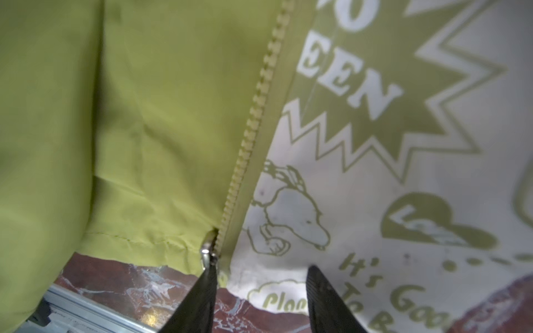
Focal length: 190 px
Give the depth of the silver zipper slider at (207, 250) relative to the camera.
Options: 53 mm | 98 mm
98 mm
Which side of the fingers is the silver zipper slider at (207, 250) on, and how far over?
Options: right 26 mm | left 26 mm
left 26 mm
